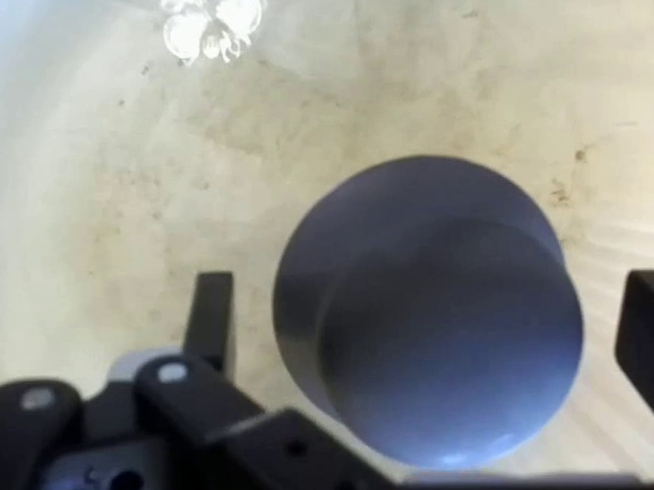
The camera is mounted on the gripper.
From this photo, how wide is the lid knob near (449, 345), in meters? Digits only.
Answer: 0.065
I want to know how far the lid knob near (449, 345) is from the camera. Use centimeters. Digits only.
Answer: 15.4
